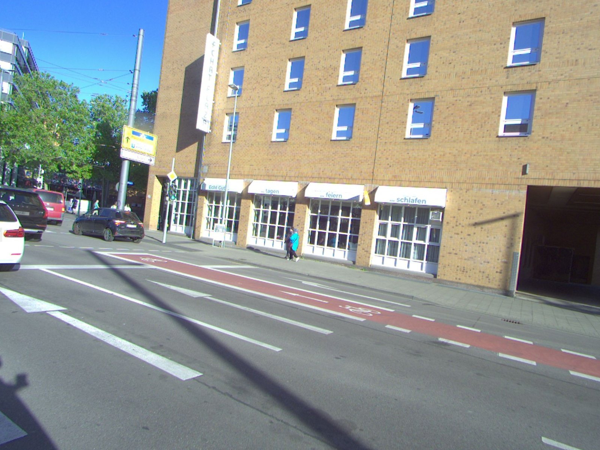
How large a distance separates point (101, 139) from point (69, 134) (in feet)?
51.9

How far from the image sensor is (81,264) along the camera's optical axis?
9.58 metres

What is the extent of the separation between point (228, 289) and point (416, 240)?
1065cm

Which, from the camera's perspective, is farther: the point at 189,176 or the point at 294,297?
the point at 189,176

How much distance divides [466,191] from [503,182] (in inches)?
56.0

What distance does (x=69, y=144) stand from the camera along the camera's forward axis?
5939cm

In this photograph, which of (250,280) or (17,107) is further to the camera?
(17,107)

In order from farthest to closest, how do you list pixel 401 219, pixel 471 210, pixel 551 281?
pixel 551 281
pixel 401 219
pixel 471 210

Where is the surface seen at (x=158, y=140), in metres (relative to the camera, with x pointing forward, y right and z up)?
(26.83, -10.17, 5.80)

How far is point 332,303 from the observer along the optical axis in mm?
8928

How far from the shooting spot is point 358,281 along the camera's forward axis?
1369 cm

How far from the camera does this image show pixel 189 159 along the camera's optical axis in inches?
985

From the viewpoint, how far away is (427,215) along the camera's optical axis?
662 inches

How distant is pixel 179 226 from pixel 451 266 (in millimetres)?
17748

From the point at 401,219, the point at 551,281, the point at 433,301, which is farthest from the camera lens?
the point at 551,281

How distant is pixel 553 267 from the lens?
2505 cm

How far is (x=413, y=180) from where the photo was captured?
55.4 ft

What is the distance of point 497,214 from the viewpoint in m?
14.9

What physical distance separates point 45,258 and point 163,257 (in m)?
4.44

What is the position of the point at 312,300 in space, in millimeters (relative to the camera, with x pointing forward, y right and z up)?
(8973, 296, -1776)

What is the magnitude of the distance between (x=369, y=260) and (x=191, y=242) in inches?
423

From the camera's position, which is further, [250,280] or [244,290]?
[250,280]

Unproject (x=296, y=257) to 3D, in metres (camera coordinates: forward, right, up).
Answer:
(17.60, -0.19, -1.49)
